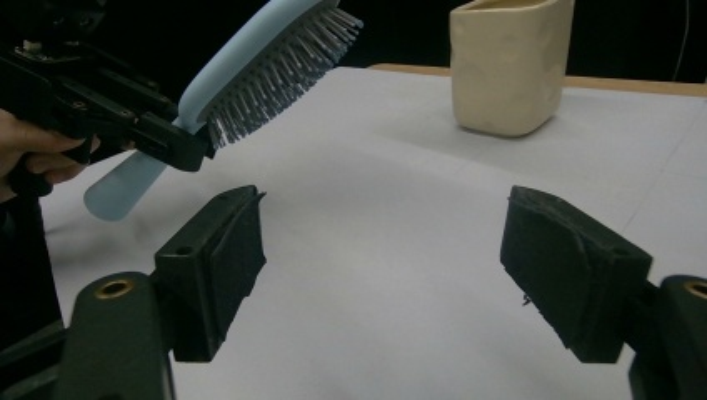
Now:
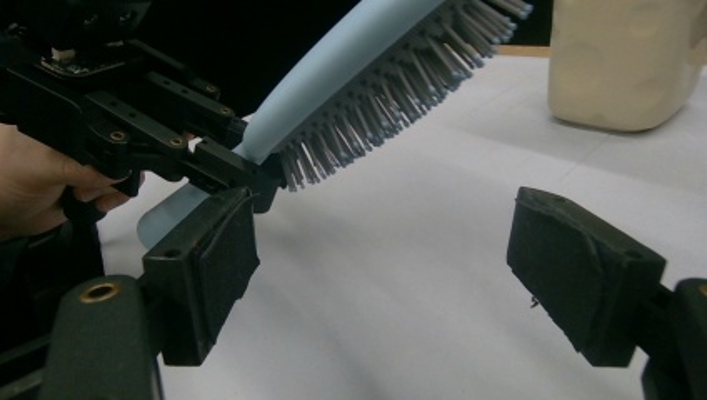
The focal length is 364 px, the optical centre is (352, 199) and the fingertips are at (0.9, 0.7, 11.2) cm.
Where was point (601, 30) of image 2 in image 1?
[482, 56]
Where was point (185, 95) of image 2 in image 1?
[131, 85]
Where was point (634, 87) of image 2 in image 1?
[509, 101]
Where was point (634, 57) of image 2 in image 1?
[506, 77]
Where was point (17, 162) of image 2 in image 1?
out of view
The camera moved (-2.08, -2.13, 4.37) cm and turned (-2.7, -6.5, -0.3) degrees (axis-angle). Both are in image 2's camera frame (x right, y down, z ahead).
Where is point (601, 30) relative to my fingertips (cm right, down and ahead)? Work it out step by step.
In image 1: (482, 56)
Lens distortion: small
Corrected for the turn = (482, 56) rotated by (2.7, 6.5, 0.3) degrees = (535, 29)
Parallax in x = 535 - 601 = -66 px
Pixels from centre = 535 - 352 = 183 px
Depth = (focal length * move right - pixels from centre * move ahead) / parallax = (364 * (-2.08) - 183 * 4.37) / (-66) = (-757.12 - 799.71) / (-66) = -1556.83 / (-66) = 23.6 cm
Right of the camera ≈ 16.3 cm
Down from the camera ≈ -11.1 cm
From the fingertips = (right, down, depth) - fingertips = (16.3, -11.1, 23.6) - (0.9, 0.7, 11.2) = (15.4, -11.8, 12.4) cm
Would the fingertips close on that exact spot? no
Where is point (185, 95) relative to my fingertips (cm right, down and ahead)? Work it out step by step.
In image 1: (131, 85)
Lens distortion: small, but the parallax is too slight for a reliable depth
Estimated depth ≈ 18.7 cm
Right of the camera = (x - centre x) * depth / focal length = (185 - 352) * 18.7 / 364 = -8.6 cm
Down from the camera = (y - centre y) * depth / focal length = (95 - 199) * 18.7 / 364 = -5.3 cm
From the fingertips = (right, down, depth) - fingertips = (-8.6, -5.3, 18.7) - (0.9, 0.7, 11.2) = (-9.5, -6.0, 7.5) cm
Would the fingertips close on that exact spot? no
